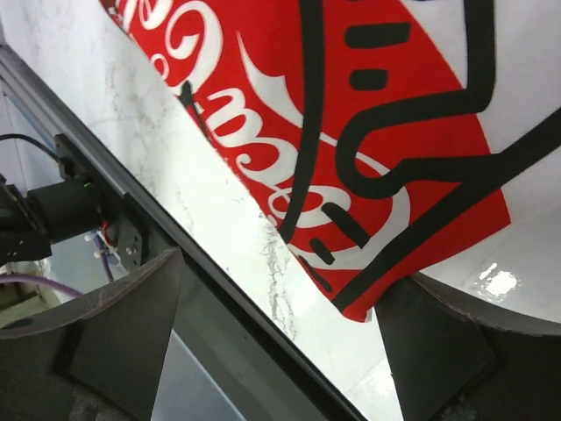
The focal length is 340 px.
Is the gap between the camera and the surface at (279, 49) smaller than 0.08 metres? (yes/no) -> no
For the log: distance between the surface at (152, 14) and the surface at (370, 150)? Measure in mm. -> 122 millimetres
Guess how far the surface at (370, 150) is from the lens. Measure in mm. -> 113 millimetres
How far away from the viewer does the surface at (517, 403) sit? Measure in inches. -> 2.4 inches
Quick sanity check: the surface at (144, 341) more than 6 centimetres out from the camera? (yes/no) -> yes
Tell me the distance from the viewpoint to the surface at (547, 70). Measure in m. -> 0.081 metres
